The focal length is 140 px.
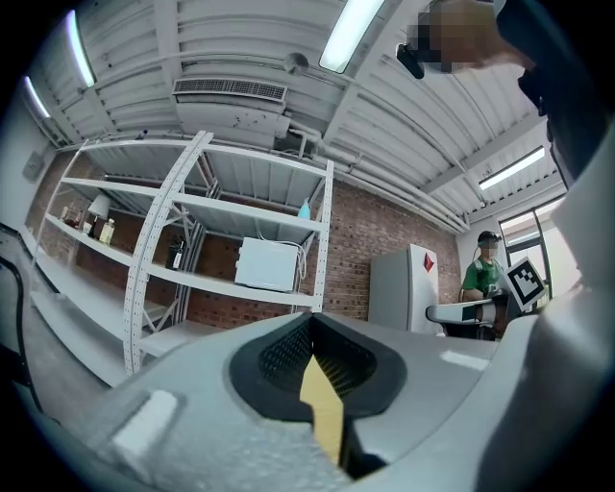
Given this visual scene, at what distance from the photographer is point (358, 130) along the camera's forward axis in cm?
141.1

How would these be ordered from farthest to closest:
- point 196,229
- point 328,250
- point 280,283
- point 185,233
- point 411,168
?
point 411,168
point 328,250
point 196,229
point 185,233
point 280,283

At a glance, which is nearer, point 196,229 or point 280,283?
point 280,283

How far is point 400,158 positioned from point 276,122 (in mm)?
1646

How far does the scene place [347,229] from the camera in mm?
1664

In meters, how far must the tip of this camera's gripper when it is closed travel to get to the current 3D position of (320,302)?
0.650

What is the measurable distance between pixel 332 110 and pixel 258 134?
0.848m

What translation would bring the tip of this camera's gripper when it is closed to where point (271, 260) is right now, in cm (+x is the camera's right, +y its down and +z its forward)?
(-19.5, 4.1, 60.4)

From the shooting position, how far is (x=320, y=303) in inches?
27.76

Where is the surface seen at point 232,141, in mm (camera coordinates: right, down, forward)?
(-896, -1179, 1380)

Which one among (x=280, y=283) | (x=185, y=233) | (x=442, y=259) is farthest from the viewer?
(x=442, y=259)

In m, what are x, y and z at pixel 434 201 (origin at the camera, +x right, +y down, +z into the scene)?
(1.975, -0.642, 1.801)

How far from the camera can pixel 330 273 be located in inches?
57.41

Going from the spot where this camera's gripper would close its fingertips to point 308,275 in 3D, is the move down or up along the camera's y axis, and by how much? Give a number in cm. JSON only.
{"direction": "down", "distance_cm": 27.0}

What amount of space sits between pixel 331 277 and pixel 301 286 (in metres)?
0.326

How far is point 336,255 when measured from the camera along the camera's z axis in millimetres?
1535

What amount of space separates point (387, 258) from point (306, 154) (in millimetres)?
1501

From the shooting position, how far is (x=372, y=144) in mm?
1554

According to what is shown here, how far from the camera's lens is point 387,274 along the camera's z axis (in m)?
1.276

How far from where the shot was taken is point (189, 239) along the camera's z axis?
1.020 meters

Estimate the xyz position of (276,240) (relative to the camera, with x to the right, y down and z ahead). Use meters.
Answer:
(-0.277, -0.013, 1.224)

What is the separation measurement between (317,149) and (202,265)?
5.486 feet

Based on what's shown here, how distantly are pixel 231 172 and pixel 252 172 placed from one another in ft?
0.621

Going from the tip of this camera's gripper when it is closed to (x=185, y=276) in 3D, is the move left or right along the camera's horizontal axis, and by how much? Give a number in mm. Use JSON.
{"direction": "left", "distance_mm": 582}

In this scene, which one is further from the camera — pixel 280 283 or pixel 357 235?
pixel 357 235

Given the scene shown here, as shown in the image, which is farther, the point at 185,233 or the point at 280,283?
the point at 185,233

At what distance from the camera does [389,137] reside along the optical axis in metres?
1.399
